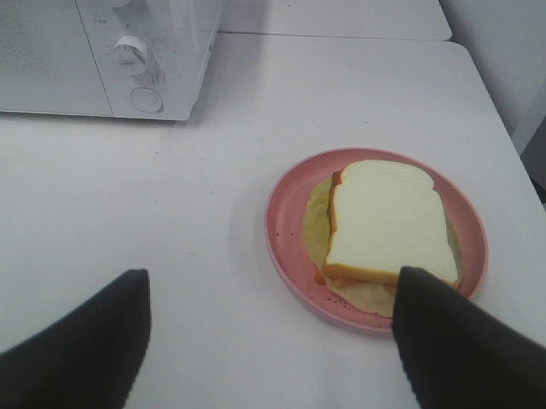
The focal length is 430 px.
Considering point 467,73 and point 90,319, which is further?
point 467,73

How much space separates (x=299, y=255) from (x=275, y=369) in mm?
107

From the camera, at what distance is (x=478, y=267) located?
39.0cm

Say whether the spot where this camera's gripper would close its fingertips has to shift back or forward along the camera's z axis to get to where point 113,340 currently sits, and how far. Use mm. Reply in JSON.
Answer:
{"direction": "back", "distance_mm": 27}

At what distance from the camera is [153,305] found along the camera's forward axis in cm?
38.1

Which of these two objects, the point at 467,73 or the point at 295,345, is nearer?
the point at 295,345

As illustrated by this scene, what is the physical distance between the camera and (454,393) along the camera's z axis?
89 mm

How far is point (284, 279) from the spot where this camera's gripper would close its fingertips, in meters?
0.26

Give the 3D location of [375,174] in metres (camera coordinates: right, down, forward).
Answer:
(0.101, -0.014, 0.417)

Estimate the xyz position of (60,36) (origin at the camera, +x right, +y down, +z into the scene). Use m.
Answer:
(-0.221, -0.159, 0.448)

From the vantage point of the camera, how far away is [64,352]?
0.248 feet

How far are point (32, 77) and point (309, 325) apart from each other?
409 millimetres

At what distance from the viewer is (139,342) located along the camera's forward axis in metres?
0.11

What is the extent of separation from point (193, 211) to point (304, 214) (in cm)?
11.7

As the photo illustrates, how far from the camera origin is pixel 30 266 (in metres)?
0.41

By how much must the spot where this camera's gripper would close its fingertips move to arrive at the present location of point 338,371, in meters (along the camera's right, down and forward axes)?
(0.052, 0.115, 0.224)

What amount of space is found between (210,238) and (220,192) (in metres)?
0.06

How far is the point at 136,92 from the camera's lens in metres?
0.49

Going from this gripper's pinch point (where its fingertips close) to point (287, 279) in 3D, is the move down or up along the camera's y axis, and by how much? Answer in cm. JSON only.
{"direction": "down", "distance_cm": 4.8}

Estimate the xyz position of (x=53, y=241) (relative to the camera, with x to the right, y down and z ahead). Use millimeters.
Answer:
(-217, 53, 425)

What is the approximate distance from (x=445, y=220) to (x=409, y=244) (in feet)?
0.16

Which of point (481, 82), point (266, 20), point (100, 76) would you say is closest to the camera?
point (100, 76)

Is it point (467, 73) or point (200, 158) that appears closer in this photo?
point (200, 158)

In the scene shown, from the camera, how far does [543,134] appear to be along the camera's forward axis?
1.925 feet

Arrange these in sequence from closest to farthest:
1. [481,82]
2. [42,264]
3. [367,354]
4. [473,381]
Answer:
[473,381], [367,354], [42,264], [481,82]

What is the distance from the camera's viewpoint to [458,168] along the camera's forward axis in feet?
1.64

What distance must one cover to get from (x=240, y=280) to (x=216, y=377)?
8.6 centimetres
